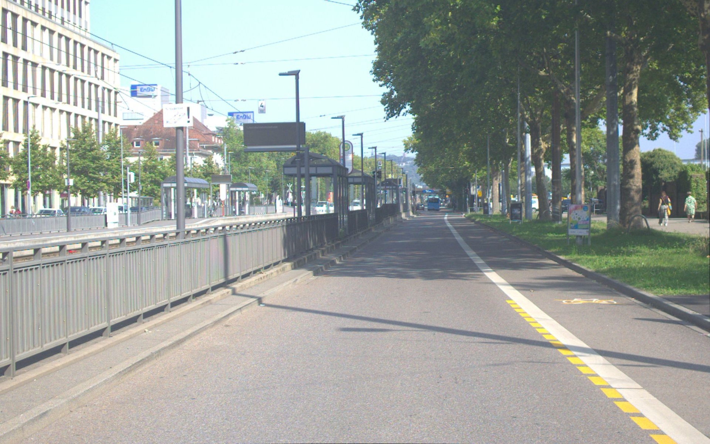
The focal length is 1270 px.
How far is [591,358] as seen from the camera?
13208mm

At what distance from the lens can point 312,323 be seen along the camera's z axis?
16.5m

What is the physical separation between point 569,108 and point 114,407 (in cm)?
5583

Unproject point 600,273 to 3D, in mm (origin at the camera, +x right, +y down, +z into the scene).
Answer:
(5051, 1127, 25810)

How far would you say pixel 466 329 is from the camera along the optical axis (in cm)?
1604

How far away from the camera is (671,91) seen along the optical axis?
63362mm

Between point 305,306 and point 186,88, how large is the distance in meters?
4.26

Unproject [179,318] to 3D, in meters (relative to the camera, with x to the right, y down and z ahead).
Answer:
(-2.07, 1.20, 15.15)

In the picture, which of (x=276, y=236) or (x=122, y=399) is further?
(x=276, y=236)

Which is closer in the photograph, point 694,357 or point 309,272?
point 694,357

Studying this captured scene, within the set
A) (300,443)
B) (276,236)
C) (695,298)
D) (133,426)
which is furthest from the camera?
(276,236)

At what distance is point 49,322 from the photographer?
1021 centimetres

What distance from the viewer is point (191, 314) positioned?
1575 cm

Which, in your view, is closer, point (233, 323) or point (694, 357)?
point (694, 357)

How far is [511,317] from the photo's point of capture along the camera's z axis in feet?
57.1

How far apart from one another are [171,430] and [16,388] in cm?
140

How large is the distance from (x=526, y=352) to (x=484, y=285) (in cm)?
1086

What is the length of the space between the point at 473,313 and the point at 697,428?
9.28 metres

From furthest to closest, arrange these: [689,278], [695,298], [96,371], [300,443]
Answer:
[689,278] > [695,298] > [96,371] > [300,443]

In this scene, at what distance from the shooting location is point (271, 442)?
826cm

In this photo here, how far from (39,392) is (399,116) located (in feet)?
152

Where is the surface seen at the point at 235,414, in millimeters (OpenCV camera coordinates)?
(-869, 1451, 9409)

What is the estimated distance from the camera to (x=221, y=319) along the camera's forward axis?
1589 cm
